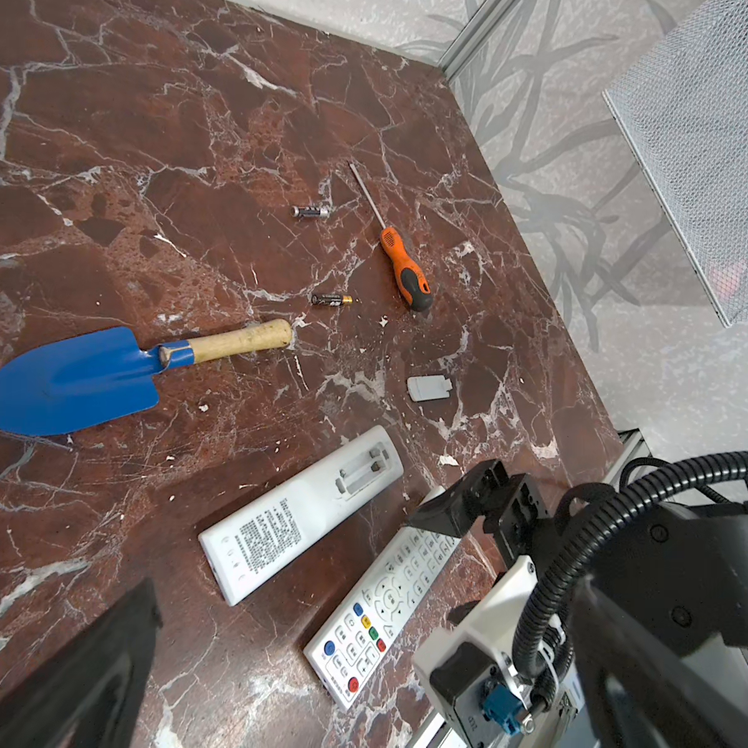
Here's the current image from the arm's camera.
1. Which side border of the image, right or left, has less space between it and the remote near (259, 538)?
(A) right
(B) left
B
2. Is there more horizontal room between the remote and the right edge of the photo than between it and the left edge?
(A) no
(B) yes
B
